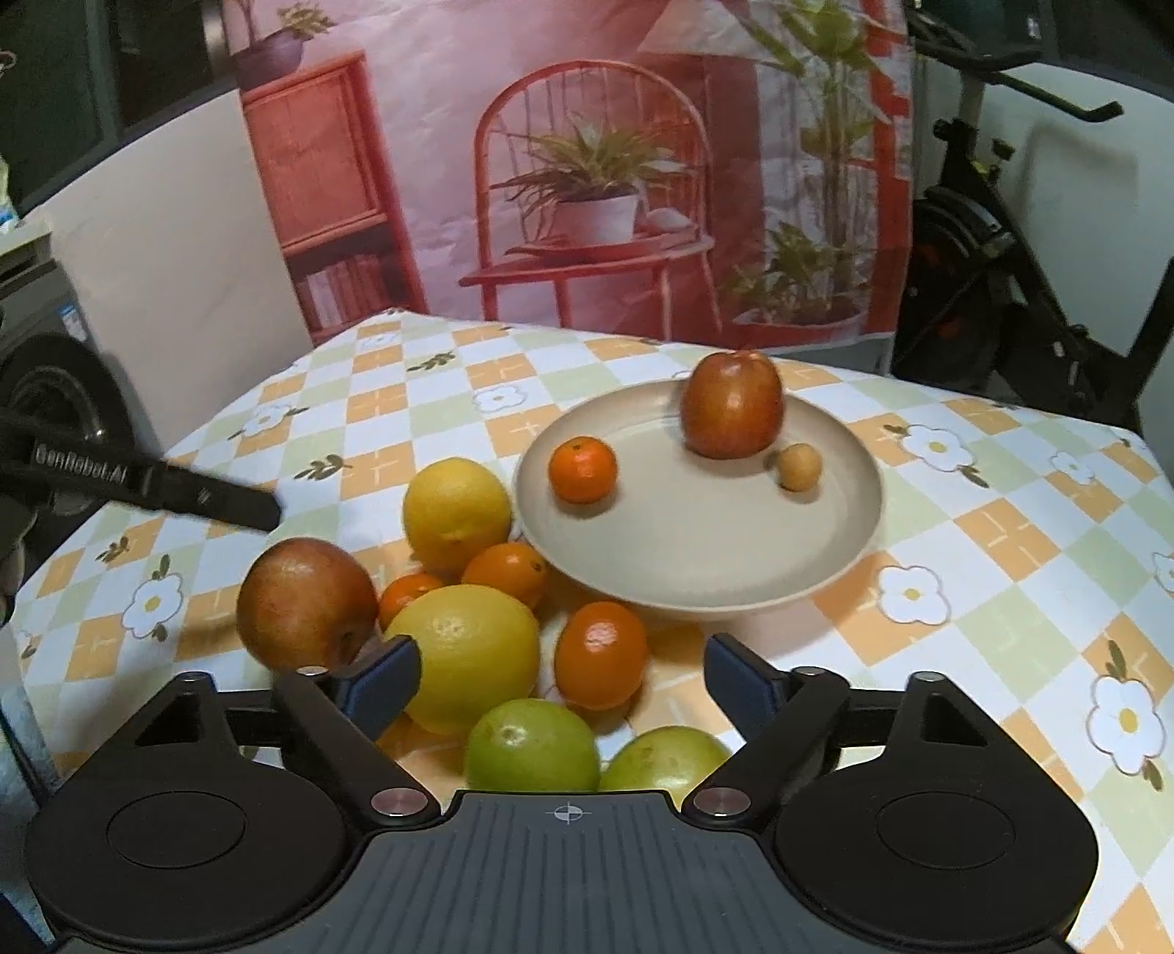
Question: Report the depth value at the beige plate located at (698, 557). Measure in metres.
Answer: It's about 0.262 metres away.

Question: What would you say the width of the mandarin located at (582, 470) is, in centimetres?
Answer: Approximately 3.8 centimetres.

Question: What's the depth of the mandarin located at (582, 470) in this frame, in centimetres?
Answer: Roughly 28.6 centimetres from the viewpoint.

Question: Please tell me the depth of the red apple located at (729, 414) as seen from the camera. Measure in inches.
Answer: I'd say 11.3 inches.

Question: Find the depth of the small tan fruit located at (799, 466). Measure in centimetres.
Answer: 27.4 centimetres or so.

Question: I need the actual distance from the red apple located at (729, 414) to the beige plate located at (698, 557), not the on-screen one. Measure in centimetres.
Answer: Around 8.3 centimetres.

